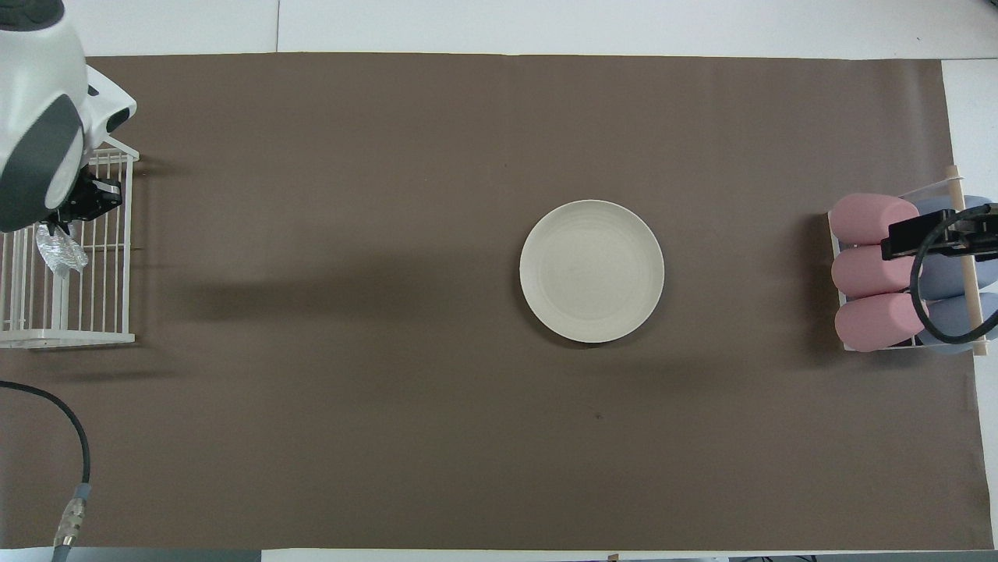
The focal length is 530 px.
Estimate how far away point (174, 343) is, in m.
0.84
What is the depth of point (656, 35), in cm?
91.0
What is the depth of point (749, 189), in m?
0.88
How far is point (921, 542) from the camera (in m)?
0.81
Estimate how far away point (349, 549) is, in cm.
81.2
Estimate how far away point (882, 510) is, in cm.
81.4
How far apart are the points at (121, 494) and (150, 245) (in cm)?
38.6
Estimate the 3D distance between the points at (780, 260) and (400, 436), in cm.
66.4
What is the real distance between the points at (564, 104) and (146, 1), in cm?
74.1
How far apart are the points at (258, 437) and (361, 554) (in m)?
0.24
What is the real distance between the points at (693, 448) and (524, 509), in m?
0.28
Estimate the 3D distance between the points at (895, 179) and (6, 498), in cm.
148.5
